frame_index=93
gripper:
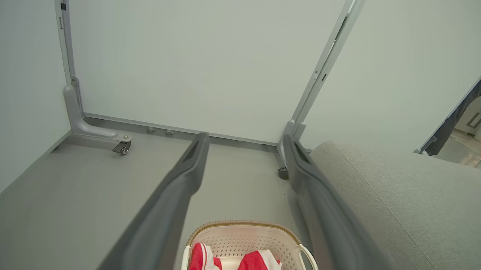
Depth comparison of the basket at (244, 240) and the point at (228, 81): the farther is the point at (228, 81).
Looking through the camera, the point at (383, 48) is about 81.3 cm away.
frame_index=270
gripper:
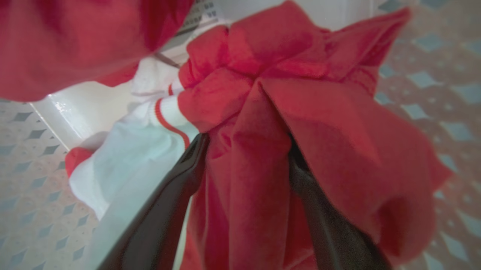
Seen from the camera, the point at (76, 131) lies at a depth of 11.4 cm.
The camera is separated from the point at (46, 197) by 9.6 cm.
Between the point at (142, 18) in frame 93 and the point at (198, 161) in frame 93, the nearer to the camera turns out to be the point at (198, 161) in frame 93.
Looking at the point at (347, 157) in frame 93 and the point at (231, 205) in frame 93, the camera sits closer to the point at (347, 157) in frame 93.
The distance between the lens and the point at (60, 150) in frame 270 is 10.7 cm.
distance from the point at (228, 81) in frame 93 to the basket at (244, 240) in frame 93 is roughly 60.7 cm
